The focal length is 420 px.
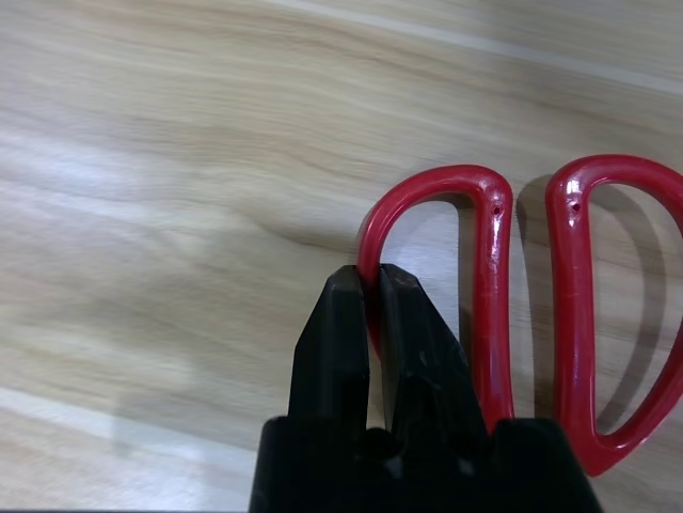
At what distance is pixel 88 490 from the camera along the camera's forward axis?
0.128 metres

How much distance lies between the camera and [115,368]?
0.130 m

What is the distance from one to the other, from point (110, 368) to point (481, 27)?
0.157m

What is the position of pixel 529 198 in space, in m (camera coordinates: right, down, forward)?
(0.059, -0.018, 0.129)

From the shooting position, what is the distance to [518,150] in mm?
127

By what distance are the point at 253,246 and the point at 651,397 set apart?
0.121 meters

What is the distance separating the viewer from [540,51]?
127mm

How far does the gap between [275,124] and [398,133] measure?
0.126 ft

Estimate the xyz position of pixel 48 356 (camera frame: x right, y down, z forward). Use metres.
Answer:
(-0.092, 0.032, 0.132)

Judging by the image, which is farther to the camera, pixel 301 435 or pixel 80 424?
pixel 80 424

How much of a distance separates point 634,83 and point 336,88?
90 millimetres

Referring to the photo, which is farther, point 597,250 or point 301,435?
point 597,250

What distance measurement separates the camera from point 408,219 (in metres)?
0.132

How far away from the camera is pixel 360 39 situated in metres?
0.131

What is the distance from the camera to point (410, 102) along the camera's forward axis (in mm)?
129

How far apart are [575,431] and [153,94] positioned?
16.0 cm

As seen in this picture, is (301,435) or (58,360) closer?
(301,435)

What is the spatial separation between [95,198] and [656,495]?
0.631ft

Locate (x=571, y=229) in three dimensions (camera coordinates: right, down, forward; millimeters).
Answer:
(62, -7, 112)

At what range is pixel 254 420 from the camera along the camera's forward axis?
12.7 centimetres

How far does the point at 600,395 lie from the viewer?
124mm
